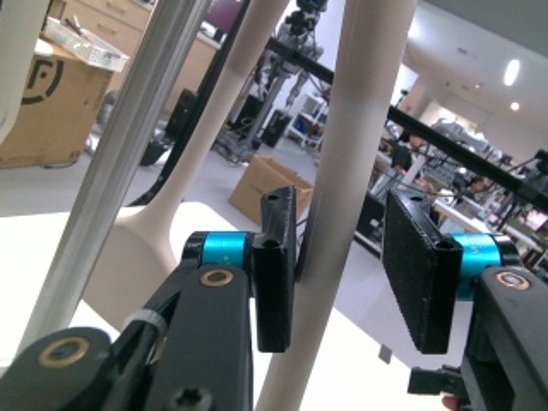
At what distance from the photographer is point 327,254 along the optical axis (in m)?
0.093

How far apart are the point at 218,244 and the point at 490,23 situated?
5826mm

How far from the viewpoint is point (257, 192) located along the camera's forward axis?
2357 mm

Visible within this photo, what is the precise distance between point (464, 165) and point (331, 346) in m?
0.676

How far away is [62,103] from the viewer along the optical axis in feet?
5.535

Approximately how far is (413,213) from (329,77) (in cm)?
114.0

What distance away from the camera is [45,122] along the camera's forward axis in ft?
5.493

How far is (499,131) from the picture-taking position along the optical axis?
15.821 feet

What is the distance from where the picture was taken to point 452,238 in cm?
7.9

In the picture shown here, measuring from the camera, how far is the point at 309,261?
0.094 meters

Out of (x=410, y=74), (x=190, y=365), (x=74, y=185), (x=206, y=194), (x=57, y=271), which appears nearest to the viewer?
(x=190, y=365)

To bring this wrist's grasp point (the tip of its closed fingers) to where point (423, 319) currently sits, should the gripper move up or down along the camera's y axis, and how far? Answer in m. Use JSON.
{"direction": "down", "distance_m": 0.018}

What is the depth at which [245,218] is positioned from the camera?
95.22 inches

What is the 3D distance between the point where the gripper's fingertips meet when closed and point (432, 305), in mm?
40

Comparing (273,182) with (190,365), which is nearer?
(190,365)

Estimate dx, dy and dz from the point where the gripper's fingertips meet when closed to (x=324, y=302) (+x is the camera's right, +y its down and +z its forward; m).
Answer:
(-0.006, 0.018, -0.016)

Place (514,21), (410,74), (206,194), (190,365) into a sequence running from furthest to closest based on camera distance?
(410,74) > (514,21) > (206,194) > (190,365)

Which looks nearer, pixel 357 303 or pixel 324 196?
pixel 324 196

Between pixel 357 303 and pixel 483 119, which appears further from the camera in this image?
pixel 483 119

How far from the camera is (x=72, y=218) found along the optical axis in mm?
184

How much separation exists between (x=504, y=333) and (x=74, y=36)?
1987mm

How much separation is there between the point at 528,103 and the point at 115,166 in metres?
5.752

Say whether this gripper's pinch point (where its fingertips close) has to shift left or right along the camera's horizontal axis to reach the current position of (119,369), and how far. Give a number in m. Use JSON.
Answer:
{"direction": "left", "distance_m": 0.041}

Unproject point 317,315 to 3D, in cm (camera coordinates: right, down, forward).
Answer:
(1.2, 2.9, 9.7)

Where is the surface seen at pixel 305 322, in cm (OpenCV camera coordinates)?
(0.9, 3.1, 9.8)

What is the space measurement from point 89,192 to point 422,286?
154 mm

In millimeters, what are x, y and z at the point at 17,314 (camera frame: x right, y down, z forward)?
(-220, 94, 339)
